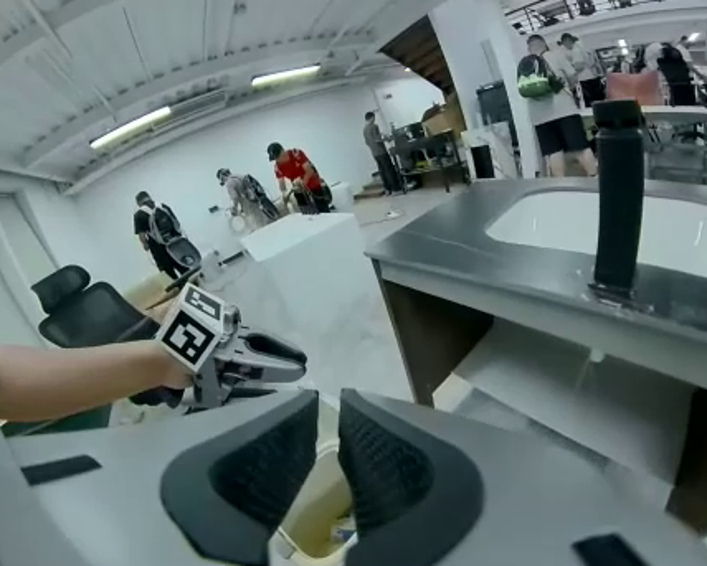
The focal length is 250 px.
> Depth to the spot at pixel <461, 89>, please. [m]
Looks like 2.9m.
> From this vantage point, how far off is the spot at pixel <544, 347>? [m]
It's 0.7m away.
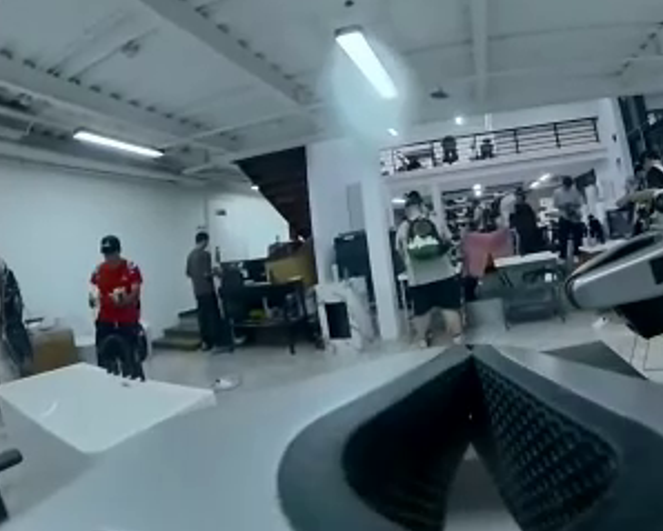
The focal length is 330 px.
> Depth to the spot at pixel <434, 185>, please. [m]
Looks like 4.6m.
> From this vantage point, how far off is the spot at pixel <510, 123>? [m]
It's 4.1m away.
